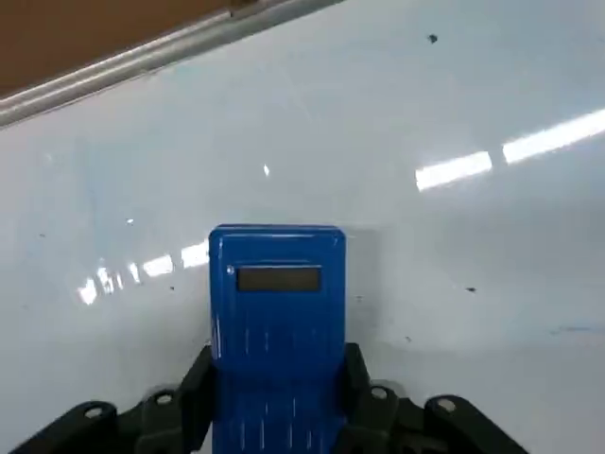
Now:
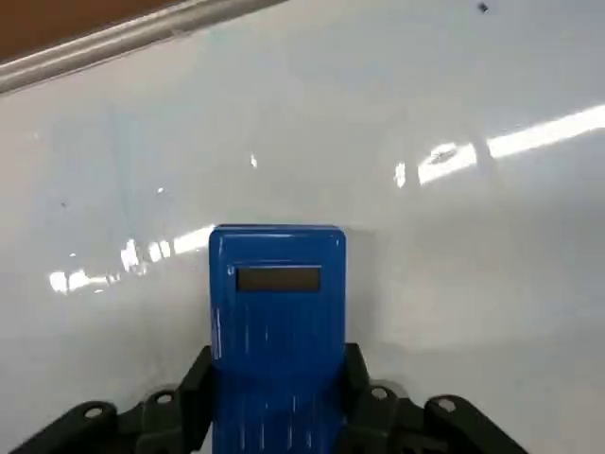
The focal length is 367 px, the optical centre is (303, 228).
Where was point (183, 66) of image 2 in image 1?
[149, 102]
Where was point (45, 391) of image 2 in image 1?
[27, 406]
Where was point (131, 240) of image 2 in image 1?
[101, 266]
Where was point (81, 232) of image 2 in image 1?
[59, 258]
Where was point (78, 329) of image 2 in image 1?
[57, 348]
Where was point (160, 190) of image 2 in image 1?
[128, 218]
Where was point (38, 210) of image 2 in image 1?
[21, 238]
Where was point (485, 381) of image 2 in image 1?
hidden
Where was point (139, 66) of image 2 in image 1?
[109, 103]
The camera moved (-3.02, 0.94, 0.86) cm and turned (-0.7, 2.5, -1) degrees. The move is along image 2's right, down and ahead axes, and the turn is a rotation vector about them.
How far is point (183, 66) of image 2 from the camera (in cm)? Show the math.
In image 1: (149, 102)
Lens distortion: small
Without the rotation = (149, 102) rotated by (0.7, -2.5, 1) degrees = (131, 92)
Disparity in x = 131 - 183 = -52 px
Pixels from centre = 131 - 303 = -172 px
Depth = (focal length * move right - pixels from centre * move ahead) / disparity = (367 * (-3.02) - (-172) * 0.86) / (-52) = (-1108.34 - (-147.92)) / (-52) = -960.42 / (-52) = 18.5 cm
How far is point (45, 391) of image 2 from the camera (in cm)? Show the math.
In image 1: (27, 406)
Lens distortion: small
Without the rotation = (27, 406) rotated by (0.7, -2.5, 1) degrees = (0, 401)
Disparity in x = 0 - 45 = -45 px
Pixels from centre = 0 - 303 = -303 px
Depth = (focal length * move right - pixels from centre * move ahead) / disparity = (367 * (-3.02) - (-303) * 0.86) / (-45) = (-1108.34 - (-260.58)) / (-45) = -847.76 / (-45) = 18.8 cm
